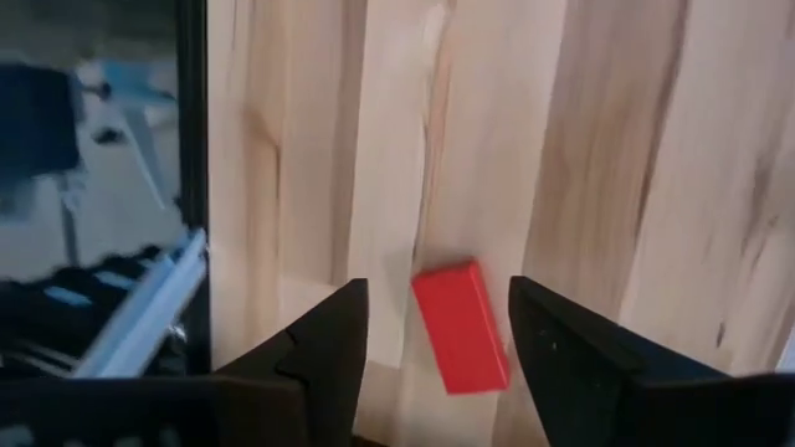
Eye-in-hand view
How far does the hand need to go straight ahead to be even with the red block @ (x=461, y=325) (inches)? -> 2.7in
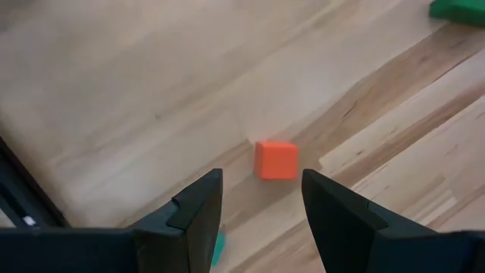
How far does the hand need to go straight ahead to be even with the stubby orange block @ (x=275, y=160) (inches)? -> 3.4in
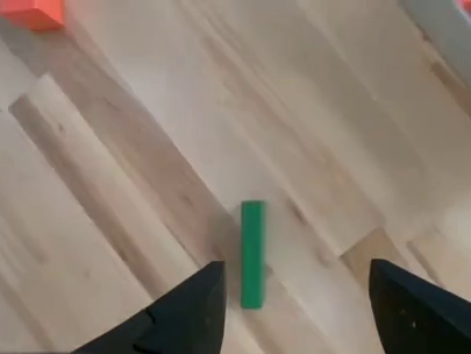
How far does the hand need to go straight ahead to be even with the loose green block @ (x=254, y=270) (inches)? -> 5.6in
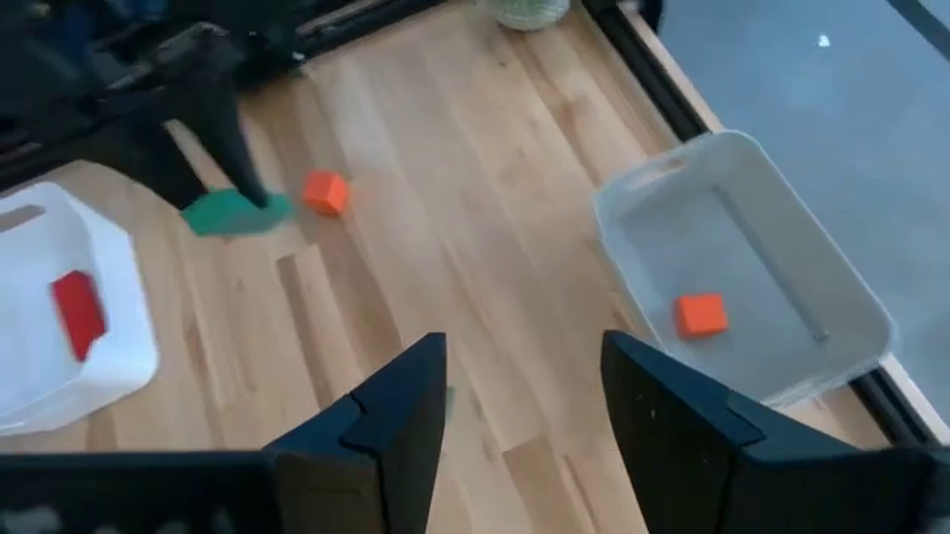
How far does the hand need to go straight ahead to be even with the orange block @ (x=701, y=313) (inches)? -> 10.0in
